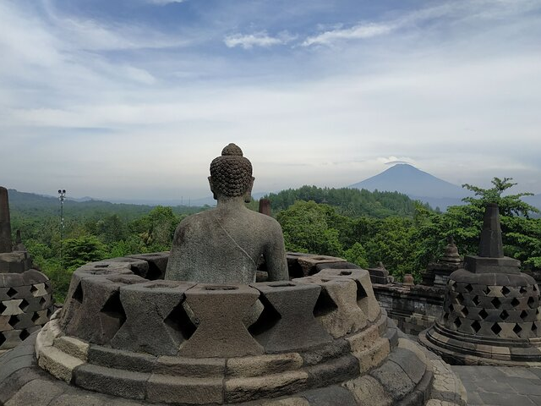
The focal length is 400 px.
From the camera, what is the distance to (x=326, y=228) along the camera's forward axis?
40.4 meters

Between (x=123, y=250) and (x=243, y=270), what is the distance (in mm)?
38488

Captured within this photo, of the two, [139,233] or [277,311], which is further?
[139,233]

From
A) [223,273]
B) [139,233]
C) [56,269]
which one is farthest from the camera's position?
[139,233]

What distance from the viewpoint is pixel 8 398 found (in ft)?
9.91

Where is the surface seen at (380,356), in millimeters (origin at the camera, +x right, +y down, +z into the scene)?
(971, 1352, 3517)

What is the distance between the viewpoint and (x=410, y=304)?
13.5 metres

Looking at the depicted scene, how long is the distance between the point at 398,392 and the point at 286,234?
102ft

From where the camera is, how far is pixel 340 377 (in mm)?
3112

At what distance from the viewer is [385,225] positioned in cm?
3729

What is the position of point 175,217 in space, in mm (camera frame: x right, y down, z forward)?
(-12522, 1969, 52857)

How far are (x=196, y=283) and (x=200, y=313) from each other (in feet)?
1.47

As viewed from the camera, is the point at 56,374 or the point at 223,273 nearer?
the point at 56,374

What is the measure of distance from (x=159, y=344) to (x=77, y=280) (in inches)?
46.6

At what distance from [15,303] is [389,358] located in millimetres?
6744

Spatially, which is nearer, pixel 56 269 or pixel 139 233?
pixel 56 269

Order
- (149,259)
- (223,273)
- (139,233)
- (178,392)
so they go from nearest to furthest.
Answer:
(178,392) < (223,273) < (149,259) < (139,233)

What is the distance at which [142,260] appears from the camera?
4900mm

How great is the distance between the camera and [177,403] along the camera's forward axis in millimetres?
2733

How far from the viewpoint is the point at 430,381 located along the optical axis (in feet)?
12.2

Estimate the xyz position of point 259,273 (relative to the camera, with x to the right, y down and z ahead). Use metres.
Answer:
(-0.15, 0.92, 5.20)

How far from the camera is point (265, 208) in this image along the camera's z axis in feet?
22.2

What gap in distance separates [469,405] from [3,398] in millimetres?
5449
